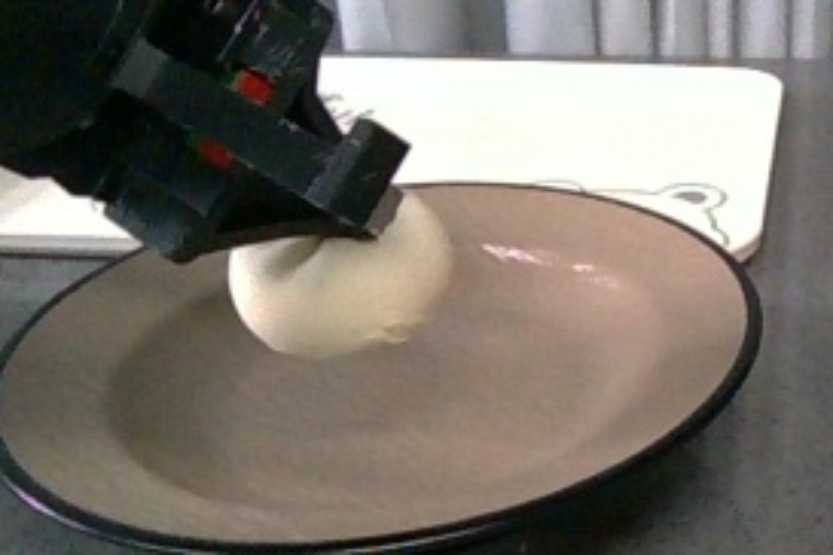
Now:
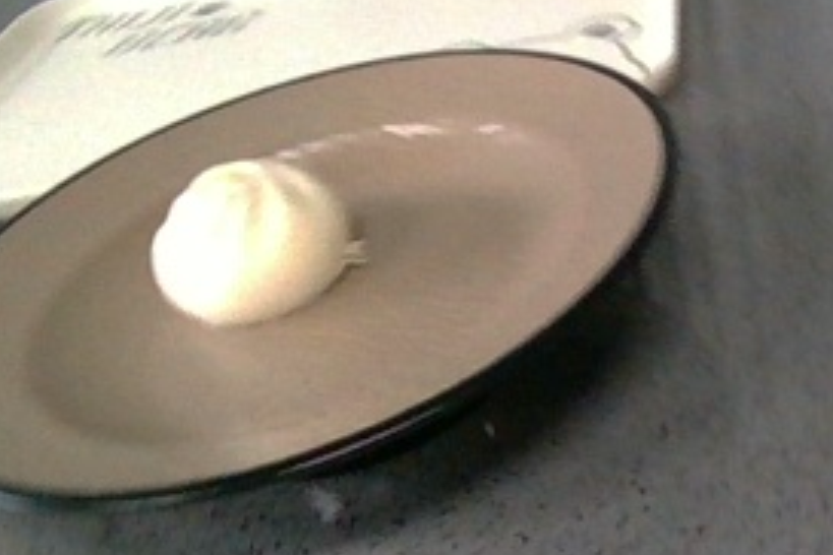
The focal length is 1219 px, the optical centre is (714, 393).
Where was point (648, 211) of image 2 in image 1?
[729, 381]
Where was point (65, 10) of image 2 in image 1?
hidden
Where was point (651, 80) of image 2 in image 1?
[734, 252]
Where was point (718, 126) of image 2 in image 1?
[789, 307]
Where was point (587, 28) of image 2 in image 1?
[681, 192]
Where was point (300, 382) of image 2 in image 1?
[362, 469]
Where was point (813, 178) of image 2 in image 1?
out of view
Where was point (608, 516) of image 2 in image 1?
out of view
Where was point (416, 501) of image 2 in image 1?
out of view
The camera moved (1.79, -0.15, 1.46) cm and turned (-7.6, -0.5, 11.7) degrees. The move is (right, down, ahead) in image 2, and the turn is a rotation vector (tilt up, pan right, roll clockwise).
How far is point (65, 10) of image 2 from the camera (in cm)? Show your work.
In image 1: hidden, so can't triangulate
Estimated depth ~ 69.1 cm
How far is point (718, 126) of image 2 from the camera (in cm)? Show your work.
In image 1: (789, 307)
Lens distortion: small
Without the rotation = (789, 307) rotated by (7.6, 0.5, -11.7) degrees = (765, 128)
Disparity in x = 765 - 718 = 47 px
Pixels from centre = 765 - 714 = 51 px
Depth = (focal length * move right - pixels from centre * move ahead) / disparity = (1219 * 1.79 - 51 * 1.46) / 47 = (2182.01 - 74.46) / 47 = 2107.55 / 47 = 44.8 cm
